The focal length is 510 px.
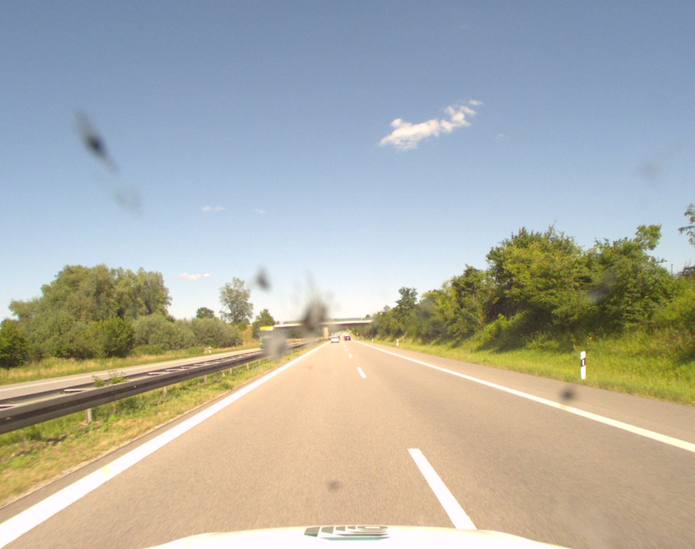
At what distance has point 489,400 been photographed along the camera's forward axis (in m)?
11.5

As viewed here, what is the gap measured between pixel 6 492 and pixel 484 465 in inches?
198

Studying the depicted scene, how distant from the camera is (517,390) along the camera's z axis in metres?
13.4

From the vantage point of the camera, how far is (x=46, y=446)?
660 cm

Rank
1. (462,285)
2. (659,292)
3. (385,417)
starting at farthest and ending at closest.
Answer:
(462,285)
(659,292)
(385,417)

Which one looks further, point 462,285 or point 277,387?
point 462,285

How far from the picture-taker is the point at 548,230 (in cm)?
3794

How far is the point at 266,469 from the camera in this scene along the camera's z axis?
5656 millimetres

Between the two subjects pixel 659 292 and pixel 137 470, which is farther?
pixel 659 292

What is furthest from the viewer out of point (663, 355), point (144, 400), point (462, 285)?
point (462, 285)

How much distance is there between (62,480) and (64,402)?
7.96 ft

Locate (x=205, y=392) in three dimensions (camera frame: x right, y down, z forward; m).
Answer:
(-3.72, 3.08, 13.11)

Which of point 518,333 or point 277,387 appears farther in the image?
point 518,333

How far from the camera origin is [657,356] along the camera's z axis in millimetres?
17259

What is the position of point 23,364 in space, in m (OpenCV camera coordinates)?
(-27.03, 7.45, 41.60)

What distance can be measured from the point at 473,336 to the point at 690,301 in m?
26.3

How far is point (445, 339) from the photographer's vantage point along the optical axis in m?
53.8

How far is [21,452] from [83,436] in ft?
3.67

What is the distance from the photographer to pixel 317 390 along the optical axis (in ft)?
46.0

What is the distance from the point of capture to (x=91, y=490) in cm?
486

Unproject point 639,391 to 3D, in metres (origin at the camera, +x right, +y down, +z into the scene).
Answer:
(7.26, 2.89, 12.57)

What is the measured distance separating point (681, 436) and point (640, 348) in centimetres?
1298

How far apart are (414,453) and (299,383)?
10491 millimetres
